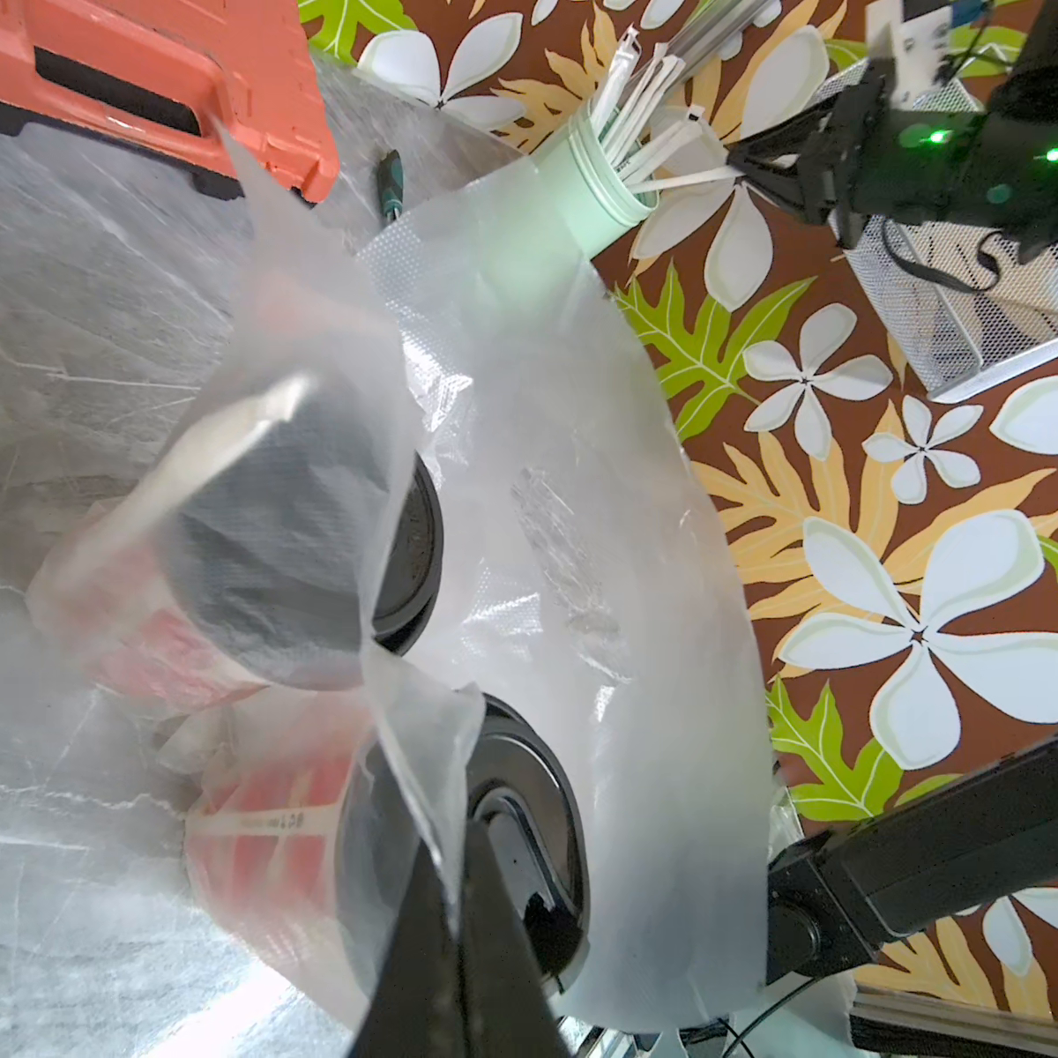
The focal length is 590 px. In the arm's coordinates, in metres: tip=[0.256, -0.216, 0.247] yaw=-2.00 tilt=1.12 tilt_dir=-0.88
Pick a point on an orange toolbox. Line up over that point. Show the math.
Orange toolbox: at (140, 75)
Spot straight below the gripper: (79, 852)
Gap right in the picture ≈ -0.076 m, after correcting for the viewing angle (in raw pixels, the point is right of the landing spot)
Gap up in the picture ≈ 0.371 m
Picture right, in the arm's axes = (cos(yaw), sin(yaw)) = (cos(-2.00), sin(-2.00)) = (-0.416, -0.909)
Picture up, in the arm's axes = (-sin(yaw), cos(yaw)) = (0.909, -0.416)
Move = gap right × picture right + gap up × picture up = -0.076 × (-0.416, -0.909) + 0.371 × (0.909, -0.416) = (0.369, -0.085) m
Target = tip + move = (0.256, -0.216) + (0.369, -0.085) = (0.625, -0.301) m
Length of the move = √(0.369² + (-0.085)²) = 0.379 m
Lined up before the move (within 0.02 m)? 0.379 ≥ 0.02, so no
